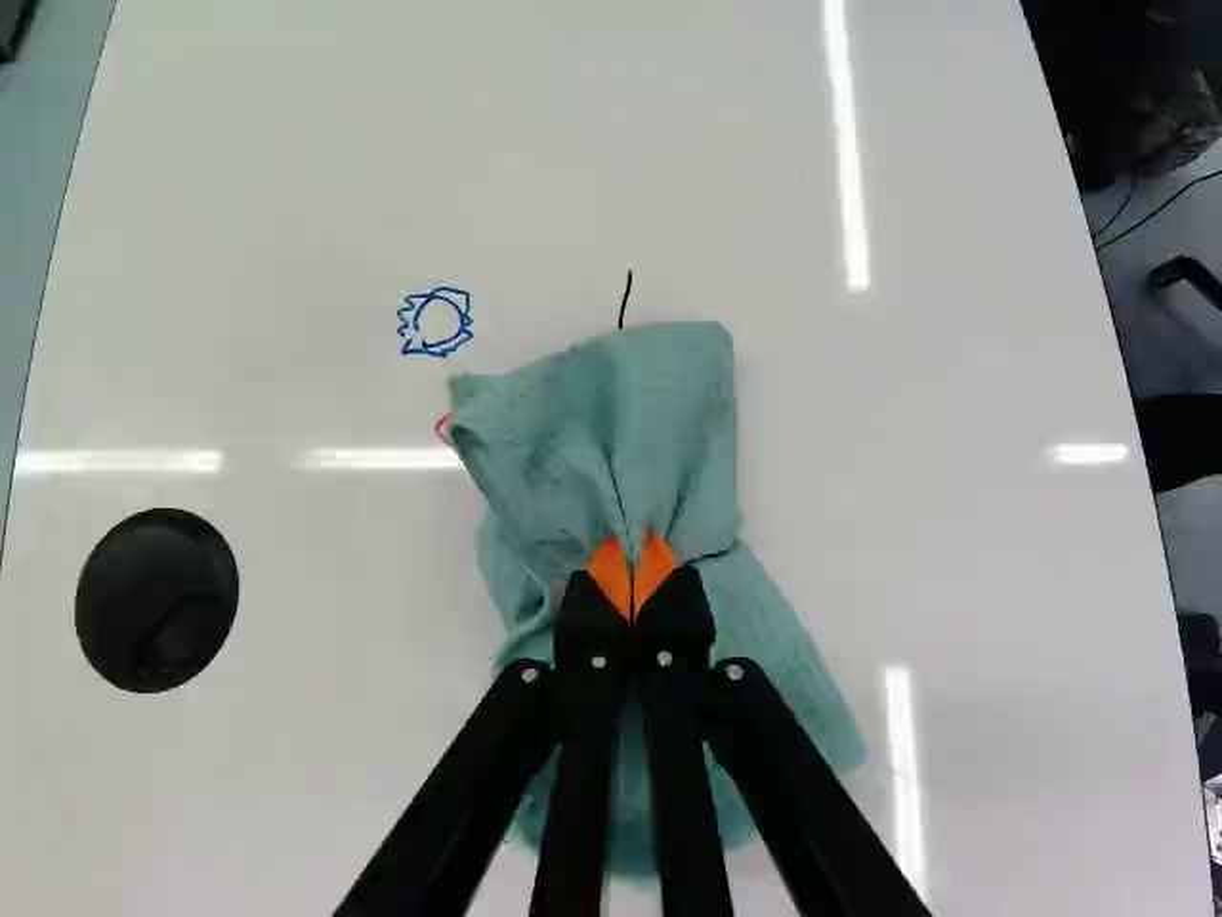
Q: What does the small blue scribble measure across, in mm? Reply in plain English.
A: Around 39 mm across.
Q: Could you work out the distance between the green towel near (600, 440) and the small blue scribble near (455, 300), in mm? Reply in plain English.
A: 125 mm or so.
